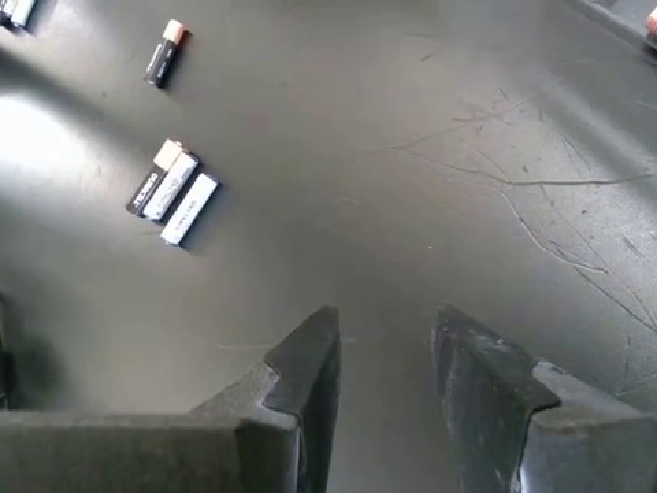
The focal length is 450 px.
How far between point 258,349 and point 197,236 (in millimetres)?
76

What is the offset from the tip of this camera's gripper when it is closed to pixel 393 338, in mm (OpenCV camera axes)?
(13, 17, 67)

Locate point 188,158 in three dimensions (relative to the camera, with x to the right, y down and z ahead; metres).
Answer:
(-0.078, -0.049, 0.248)

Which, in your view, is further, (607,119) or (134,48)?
(134,48)

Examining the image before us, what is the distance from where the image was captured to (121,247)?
275 mm

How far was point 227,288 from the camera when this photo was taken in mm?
224

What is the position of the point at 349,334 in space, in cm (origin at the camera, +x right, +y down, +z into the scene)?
(0.9, 3.7, 18.5)

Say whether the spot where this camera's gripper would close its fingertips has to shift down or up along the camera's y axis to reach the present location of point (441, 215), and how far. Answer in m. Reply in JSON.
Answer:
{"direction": "up", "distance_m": 0.032}

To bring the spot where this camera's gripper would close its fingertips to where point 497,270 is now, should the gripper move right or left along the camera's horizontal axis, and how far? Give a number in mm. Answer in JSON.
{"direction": "right", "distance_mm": 50}

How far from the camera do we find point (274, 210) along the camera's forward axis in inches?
8.74

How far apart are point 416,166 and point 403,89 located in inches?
1.57

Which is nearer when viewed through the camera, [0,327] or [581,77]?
[581,77]

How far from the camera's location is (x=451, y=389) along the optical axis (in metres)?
0.09

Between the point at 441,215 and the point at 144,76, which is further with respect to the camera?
the point at 144,76

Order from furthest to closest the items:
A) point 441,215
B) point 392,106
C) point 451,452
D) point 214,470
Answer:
point 392,106 → point 441,215 → point 451,452 → point 214,470

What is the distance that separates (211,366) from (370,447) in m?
0.09

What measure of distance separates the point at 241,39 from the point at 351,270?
16.7cm

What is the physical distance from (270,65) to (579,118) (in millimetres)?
163

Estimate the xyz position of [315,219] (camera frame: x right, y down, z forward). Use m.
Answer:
(-0.006, -0.012, 0.208)

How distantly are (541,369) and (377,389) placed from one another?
11.1 centimetres

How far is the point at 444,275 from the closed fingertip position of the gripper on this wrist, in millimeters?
71

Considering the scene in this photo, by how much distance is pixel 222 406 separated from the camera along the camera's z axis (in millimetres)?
61

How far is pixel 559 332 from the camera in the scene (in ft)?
0.48

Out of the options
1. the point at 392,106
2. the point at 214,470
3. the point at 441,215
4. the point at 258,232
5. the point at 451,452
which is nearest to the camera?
the point at 214,470

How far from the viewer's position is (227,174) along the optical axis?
244 mm

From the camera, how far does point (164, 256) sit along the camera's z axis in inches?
9.96

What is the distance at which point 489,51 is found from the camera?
187 mm
